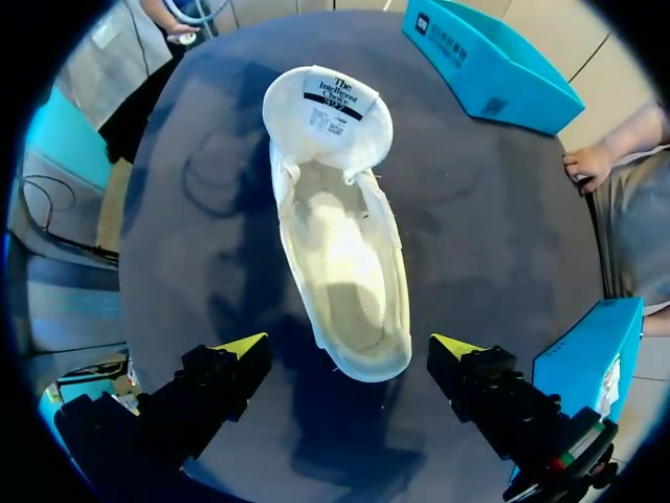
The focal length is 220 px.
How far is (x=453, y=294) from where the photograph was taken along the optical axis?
23.5cm

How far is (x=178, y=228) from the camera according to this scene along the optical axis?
9.25 inches

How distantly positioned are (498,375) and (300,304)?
201mm

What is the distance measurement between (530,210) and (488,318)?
18.9 cm

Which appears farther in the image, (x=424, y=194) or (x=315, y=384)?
(x=424, y=194)

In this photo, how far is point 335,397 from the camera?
0.702 feet

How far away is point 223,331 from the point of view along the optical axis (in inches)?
8.65

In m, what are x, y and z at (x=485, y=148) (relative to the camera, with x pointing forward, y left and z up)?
(0.269, -0.213, 0.173)

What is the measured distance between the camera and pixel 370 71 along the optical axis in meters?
0.29

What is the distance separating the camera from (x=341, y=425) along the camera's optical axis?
0.21 metres

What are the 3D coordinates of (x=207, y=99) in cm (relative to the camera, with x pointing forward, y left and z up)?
(27.3, 27.2, 30.4)

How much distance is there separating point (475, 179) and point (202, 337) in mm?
417

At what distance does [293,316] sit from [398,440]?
21.1 centimetres

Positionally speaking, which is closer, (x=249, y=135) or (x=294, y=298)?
(x=294, y=298)

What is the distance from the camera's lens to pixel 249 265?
0.762 feet

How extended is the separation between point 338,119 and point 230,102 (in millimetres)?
315

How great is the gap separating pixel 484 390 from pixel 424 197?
0.769ft

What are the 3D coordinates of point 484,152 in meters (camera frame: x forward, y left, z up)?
(0.267, -0.208, 0.163)

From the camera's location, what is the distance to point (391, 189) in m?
0.25

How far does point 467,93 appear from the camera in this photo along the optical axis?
25.4cm

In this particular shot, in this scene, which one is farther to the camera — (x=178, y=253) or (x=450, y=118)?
(x=450, y=118)
